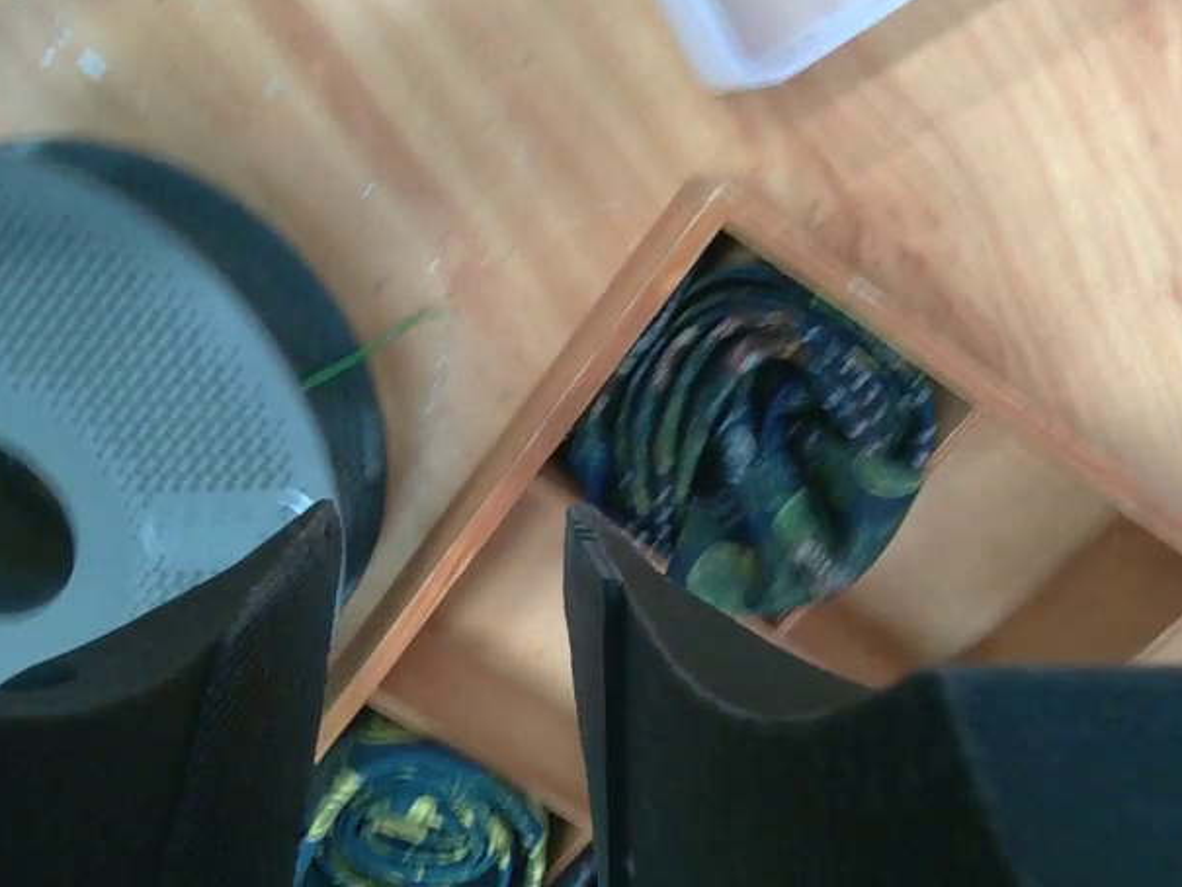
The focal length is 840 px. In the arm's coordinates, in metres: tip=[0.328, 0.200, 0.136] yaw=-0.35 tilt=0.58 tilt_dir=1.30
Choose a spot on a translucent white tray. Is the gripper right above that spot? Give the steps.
Translucent white tray: pixel (762, 6)
Spot straight below the gripper: (492, 366)
Gap right in the picture ≈ 0.073 m
Gap up in the picture ≈ 0.102 m
Picture right, in the arm's axes = (cos(yaw), sin(yaw)) = (cos(-0.35), sin(-0.35)) = (0.939, -0.343)
Picture up, in the arm's axes = (-sin(yaw), cos(yaw)) = (0.343, 0.939)
Move = gap right * picture right + gap up * picture up = 0.073 * (0.939, -0.343) + 0.102 * (0.343, 0.939) = (0.104, 0.071) m
Target = tip + move = (0.328, 0.200) + (0.104, 0.071) = (0.432, 0.271) m
Distance to move = sqrt(0.104^2 + 0.071^2) = 0.126 m
Lined up (within 0.02 m)? 0.126 >= 0.02, so no
